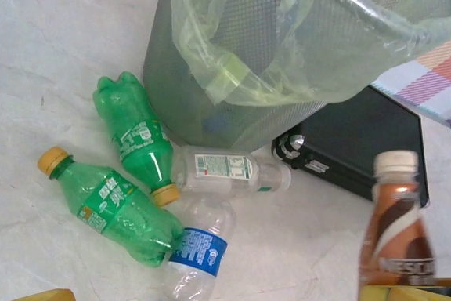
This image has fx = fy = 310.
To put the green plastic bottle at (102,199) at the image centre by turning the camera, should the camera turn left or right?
left
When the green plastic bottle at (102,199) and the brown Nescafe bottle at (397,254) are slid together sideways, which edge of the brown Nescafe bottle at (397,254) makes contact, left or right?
left
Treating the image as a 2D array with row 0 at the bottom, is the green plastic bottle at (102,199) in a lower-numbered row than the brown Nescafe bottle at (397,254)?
no
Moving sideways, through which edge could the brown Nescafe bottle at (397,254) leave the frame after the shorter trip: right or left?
right
